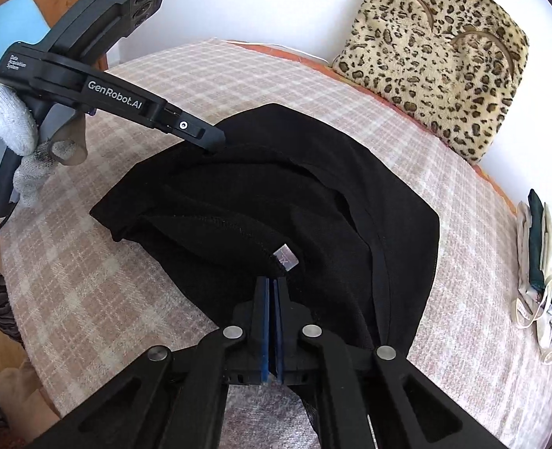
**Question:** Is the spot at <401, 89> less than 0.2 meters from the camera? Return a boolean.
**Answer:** false

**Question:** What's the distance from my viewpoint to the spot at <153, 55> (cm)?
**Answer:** 40.0 centimeters

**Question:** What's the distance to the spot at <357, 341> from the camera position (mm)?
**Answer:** 114 millimeters

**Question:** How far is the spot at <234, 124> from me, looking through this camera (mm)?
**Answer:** 203 millimeters

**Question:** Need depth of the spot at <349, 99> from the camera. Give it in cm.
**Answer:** 34.7 centimeters

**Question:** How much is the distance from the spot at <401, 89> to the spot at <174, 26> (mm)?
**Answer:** 947 millimeters

